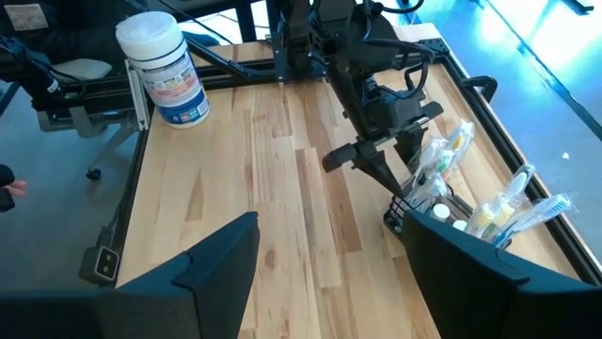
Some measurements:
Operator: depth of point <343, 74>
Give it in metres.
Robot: 0.39m
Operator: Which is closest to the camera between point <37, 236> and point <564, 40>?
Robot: point <37, 236>
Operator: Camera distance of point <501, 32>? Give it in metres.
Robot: 2.38m
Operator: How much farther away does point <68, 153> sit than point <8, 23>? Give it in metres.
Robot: 0.81m
